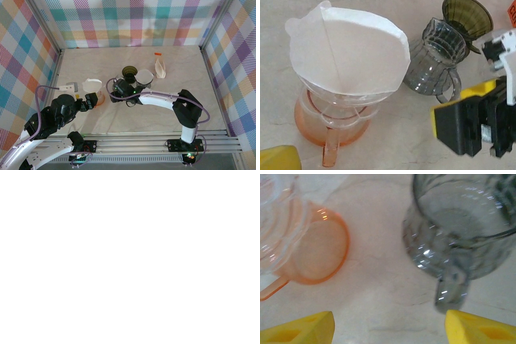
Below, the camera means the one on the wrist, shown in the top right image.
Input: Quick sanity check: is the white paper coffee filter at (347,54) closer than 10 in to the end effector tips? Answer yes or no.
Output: Yes.
